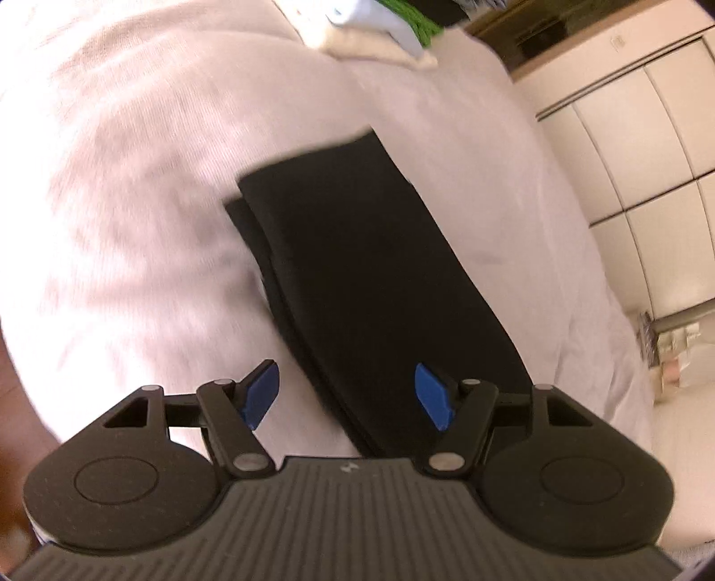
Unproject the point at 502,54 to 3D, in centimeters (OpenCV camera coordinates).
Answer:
(161.0, -244.8, 261.4)

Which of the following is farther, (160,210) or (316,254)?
(316,254)

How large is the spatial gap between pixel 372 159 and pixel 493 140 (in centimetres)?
39.9

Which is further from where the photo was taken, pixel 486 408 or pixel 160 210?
pixel 160 210

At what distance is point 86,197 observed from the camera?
0.133 m

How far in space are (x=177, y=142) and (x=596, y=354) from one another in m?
1.007

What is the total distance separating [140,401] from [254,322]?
9.9cm

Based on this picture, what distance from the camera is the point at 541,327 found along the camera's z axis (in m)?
0.491

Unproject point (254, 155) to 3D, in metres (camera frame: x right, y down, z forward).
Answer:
(-0.064, -0.085, 0.199)

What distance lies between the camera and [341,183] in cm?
22.2

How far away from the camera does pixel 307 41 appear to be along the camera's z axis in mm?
287

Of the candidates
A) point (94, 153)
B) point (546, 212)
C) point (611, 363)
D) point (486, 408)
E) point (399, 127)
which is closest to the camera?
point (486, 408)

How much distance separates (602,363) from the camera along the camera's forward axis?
73.9 cm

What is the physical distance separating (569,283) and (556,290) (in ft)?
0.436

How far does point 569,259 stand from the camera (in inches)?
27.97

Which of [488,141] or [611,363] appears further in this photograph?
[611,363]

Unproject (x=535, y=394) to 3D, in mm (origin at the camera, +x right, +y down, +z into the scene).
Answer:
(53, 31, 80)

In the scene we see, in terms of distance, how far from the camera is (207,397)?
0.275ft

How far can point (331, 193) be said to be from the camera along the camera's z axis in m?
0.216

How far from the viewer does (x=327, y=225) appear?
0.683 ft

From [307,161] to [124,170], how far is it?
11.9 centimetres

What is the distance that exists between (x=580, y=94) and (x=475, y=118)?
1896 millimetres

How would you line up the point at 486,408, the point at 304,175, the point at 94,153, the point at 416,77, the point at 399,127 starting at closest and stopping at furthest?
the point at 486,408 < the point at 94,153 < the point at 304,175 < the point at 399,127 < the point at 416,77
